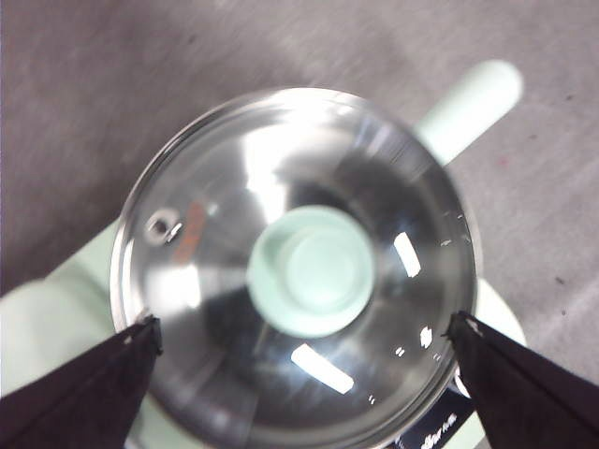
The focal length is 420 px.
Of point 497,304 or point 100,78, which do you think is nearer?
point 497,304

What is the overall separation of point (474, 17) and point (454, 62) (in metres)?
0.046

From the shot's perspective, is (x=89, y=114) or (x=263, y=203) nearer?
(x=263, y=203)

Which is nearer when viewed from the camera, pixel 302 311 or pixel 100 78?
pixel 302 311

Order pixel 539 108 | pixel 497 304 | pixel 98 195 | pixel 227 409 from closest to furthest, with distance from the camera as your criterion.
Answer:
pixel 227 409
pixel 497 304
pixel 98 195
pixel 539 108

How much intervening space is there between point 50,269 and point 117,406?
24.5cm

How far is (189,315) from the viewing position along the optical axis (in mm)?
179

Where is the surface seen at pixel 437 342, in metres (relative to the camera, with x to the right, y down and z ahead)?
(0.058, 0.053, 0.190)

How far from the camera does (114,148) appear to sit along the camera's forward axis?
0.317 m

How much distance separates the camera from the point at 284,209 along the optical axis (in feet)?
0.629

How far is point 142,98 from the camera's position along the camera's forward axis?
12.75 inches

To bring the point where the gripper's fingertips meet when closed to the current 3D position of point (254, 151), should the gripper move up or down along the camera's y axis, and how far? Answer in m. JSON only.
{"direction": "up", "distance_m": 0.062}

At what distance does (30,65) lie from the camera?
315 millimetres

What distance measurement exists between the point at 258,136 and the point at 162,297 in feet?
0.259

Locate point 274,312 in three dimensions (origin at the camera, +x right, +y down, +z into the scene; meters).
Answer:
(-0.012, 0.033, 0.159)

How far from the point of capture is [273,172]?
0.189 meters

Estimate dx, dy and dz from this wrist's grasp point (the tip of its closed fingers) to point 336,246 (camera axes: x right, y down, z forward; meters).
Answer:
(0.009, -0.022, 0.020)

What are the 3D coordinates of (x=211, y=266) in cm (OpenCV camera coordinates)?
(-4.1, 1.8, 18.3)

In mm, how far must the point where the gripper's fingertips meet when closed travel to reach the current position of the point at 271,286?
36

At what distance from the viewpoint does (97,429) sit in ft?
0.307

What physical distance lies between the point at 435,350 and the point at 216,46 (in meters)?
0.276

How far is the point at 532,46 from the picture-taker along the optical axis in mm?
375

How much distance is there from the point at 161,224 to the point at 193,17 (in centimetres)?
22.9

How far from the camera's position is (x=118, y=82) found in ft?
1.058

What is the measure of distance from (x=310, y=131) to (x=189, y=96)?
0.179 m

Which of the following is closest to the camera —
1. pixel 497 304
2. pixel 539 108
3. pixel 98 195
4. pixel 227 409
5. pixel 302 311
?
pixel 302 311

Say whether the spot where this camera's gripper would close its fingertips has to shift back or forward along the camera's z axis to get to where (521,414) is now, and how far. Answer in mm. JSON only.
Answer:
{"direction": "back", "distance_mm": 35}
